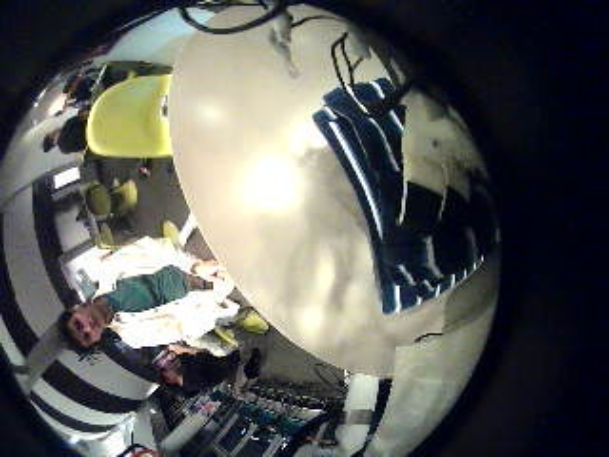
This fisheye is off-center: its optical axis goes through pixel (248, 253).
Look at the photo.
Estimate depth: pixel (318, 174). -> From where the picture was taken, pixel (318, 174) is about 11.0 cm away.
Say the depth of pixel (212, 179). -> Pixel (212, 179) has a depth from the camera of 16.7 cm.
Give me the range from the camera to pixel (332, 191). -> From the lens, pixel (332, 191) is about 11.1 cm away.
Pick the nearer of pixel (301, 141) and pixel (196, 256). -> In the comparison between pixel (301, 141) and pixel (196, 256), the closer to the camera is pixel (301, 141).
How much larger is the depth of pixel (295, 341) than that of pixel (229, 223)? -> From the camera, pixel (295, 341) is more distant than pixel (229, 223) by 4.5 cm.
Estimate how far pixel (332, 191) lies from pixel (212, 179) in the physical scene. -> The vector from pixel (212, 179) to pixel (332, 191) has a length of 13.9 cm.
